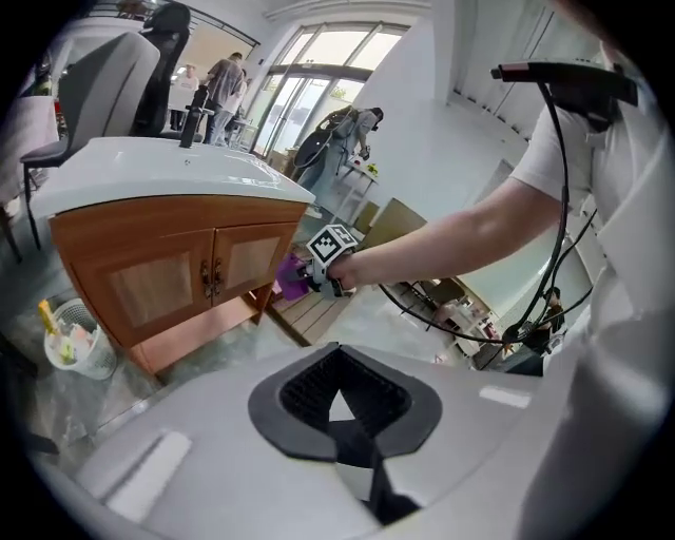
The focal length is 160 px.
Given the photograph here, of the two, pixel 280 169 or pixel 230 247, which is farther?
pixel 280 169

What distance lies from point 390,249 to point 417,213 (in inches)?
94.96

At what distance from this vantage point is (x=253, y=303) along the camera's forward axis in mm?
840

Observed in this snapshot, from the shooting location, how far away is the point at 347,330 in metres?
1.267

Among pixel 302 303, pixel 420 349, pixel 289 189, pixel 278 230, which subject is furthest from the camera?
pixel 420 349

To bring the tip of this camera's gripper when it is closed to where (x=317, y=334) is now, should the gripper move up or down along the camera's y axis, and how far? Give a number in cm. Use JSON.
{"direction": "down", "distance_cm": 37.8}

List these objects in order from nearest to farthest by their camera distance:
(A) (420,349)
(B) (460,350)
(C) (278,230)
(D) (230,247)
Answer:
(D) (230,247)
(C) (278,230)
(A) (420,349)
(B) (460,350)

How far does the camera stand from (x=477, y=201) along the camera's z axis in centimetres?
180.9

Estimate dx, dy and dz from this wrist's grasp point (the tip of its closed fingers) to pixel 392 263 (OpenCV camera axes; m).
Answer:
(0.095, -0.063, 0.175)

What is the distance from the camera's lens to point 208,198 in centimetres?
24.4

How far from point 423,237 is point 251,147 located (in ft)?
17.264

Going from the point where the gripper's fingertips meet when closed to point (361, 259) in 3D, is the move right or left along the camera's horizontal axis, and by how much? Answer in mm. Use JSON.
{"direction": "right", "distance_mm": 40}

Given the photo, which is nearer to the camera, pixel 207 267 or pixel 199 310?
pixel 207 267

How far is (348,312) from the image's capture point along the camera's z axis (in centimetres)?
145.0

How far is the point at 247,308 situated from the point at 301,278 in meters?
0.640

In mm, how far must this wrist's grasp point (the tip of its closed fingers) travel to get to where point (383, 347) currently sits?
1422

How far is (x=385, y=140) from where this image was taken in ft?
6.883

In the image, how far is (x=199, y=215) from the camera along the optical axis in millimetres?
250

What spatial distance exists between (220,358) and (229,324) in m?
0.197

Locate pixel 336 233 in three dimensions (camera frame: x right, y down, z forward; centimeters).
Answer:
(0.0, -7.1, 31.7)

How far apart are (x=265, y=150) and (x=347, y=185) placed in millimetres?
2979

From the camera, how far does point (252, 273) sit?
20.97 inches

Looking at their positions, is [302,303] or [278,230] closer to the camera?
[278,230]

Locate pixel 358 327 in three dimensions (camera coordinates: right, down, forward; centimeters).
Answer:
(18.6, 53.0, 135.9)

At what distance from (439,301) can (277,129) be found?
508.0 cm

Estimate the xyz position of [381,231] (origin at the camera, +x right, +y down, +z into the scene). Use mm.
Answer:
(734, -614, 2552)

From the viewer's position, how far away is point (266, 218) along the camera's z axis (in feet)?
1.370
